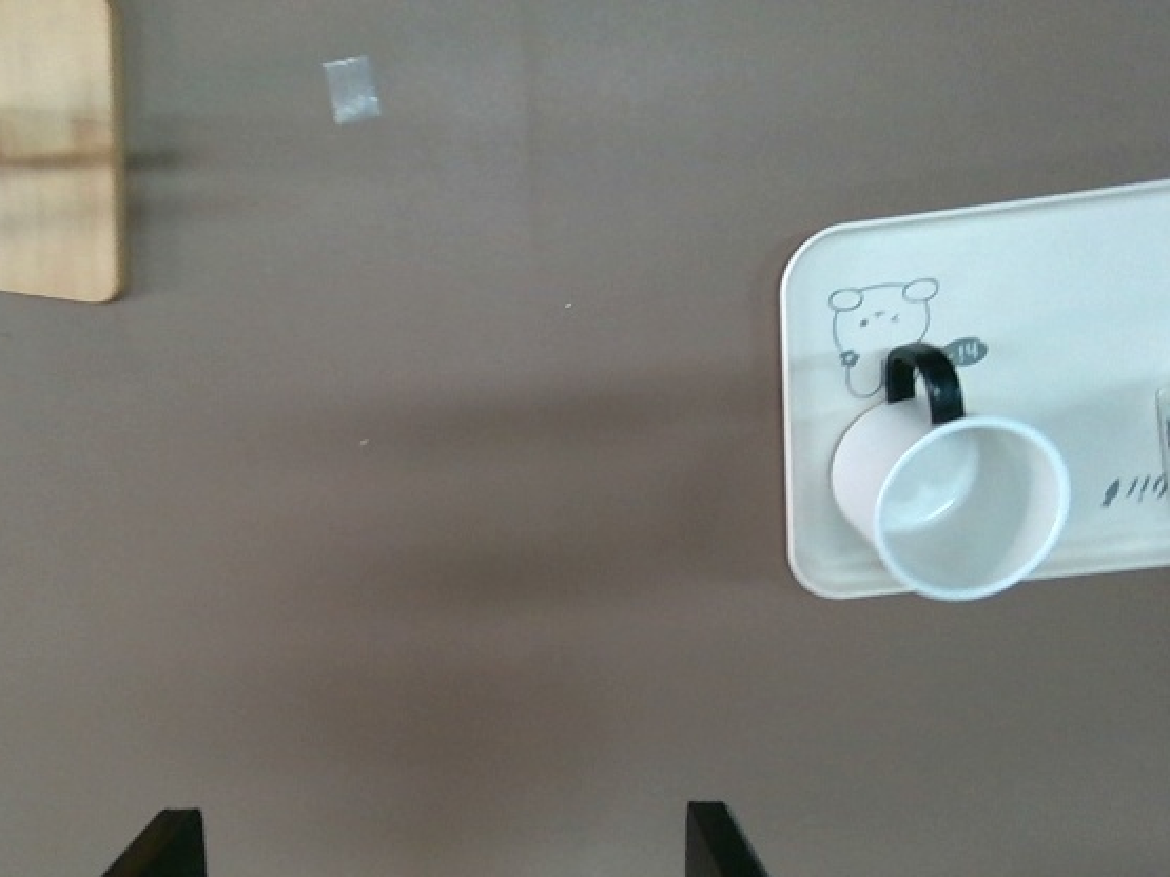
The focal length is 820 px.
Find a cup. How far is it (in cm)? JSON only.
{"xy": [956, 496], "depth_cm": 48.4}
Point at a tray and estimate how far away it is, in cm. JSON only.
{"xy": [1040, 294], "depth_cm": 44.5}
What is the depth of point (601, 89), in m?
0.42
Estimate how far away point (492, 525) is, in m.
0.50
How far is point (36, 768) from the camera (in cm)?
57.5
